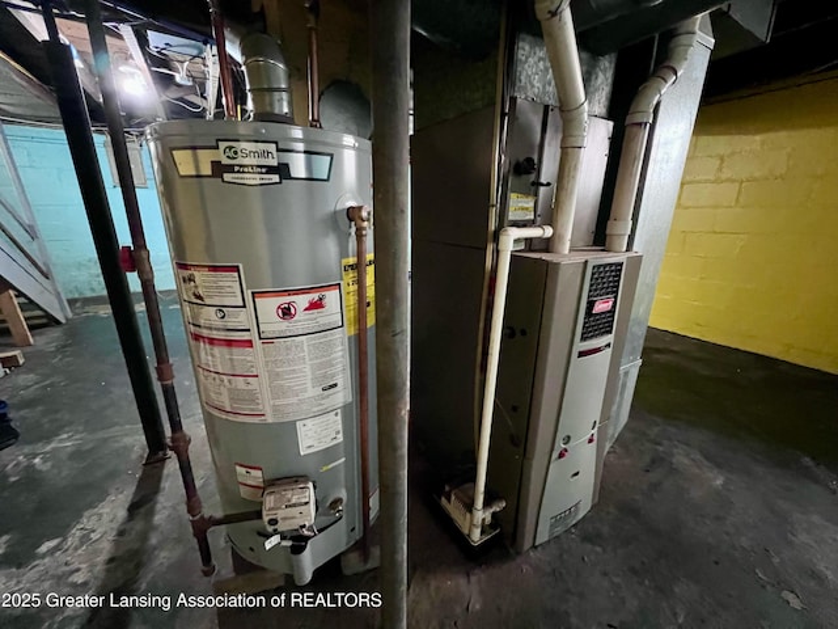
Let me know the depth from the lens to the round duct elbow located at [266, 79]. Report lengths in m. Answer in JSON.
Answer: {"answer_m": 1.18}
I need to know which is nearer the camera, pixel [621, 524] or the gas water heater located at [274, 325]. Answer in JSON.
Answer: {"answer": "gas water heater located at [274, 325]"}
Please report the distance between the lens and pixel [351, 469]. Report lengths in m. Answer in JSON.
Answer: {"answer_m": 1.40}
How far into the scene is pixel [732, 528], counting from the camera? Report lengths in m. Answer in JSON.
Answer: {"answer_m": 1.76}
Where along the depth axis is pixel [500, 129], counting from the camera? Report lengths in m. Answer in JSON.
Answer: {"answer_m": 1.36}
